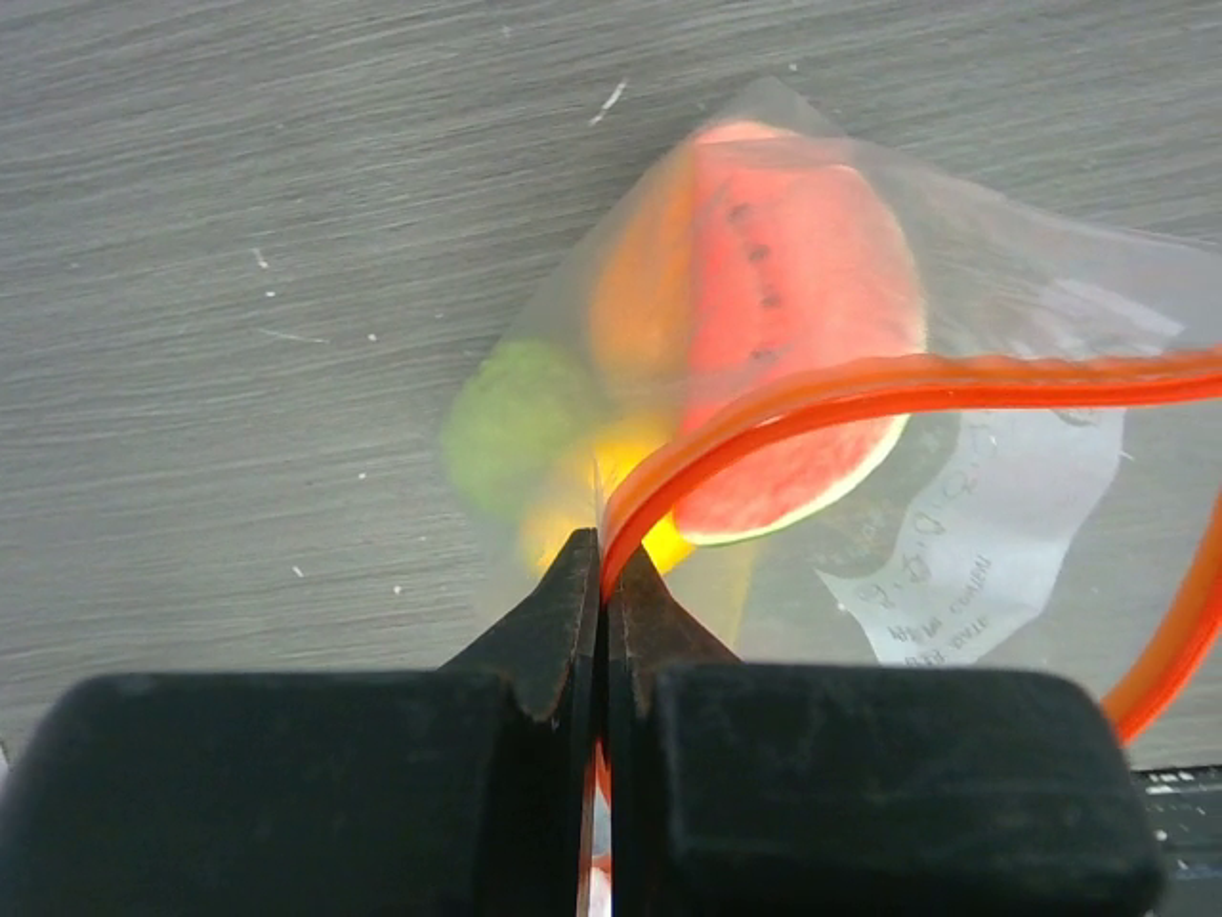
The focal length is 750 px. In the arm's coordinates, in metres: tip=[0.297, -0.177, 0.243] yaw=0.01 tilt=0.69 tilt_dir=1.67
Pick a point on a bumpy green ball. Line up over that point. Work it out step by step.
Bumpy green ball: at (527, 402)
Spot straight below the gripper: (638, 405)
Error right in the picture: about -0.056 m
Error up in the picture: about 0.001 m
Picture right, in the arm's axes = (cos(yaw), sin(yaw)) = (cos(0.01), sin(0.01)) = (1.000, 0.010)
Picture up, in the arm's axes = (-sin(yaw), cos(yaw)) = (-0.010, 1.000)
Move = error right * picture right + error up * picture up = -0.056 * (1.000, 0.010) + 0.001 * (-0.010, 1.000) = (-0.056, 0.000) m
Target = tip + move = (0.297, -0.177) + (-0.056, 0.000) = (0.241, -0.177) m
Length of the move = sqrt((-0.056)^2 + 0.000^2) = 0.056 m
Lined up before the move (within 0.02 m)? 0.056 >= 0.02, so no
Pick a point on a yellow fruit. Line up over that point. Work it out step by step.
Yellow fruit: at (596, 467)
Spot straight below the gripper: (638, 405)
Error right in the picture: about -0.021 m
Error up in the picture: about -0.032 m
Picture right, in the arm's axes = (cos(yaw), sin(yaw)) = (cos(0.01), sin(0.01)) = (1.000, 0.010)
Picture up, in the arm's axes = (-sin(yaw), cos(yaw)) = (-0.010, 1.000)
Move = error right * picture right + error up * picture up = -0.021 * (1.000, 0.010) + (-0.032) * (-0.010, 1.000) = (-0.021, -0.032) m
Target = tip + move = (0.297, -0.177) + (-0.021, -0.032) = (0.276, -0.209) m
Length of the move = sqrt((-0.021)^2 + (-0.032)^2) = 0.038 m
Lined up before the move (within 0.02 m)? 0.038 >= 0.02, so no
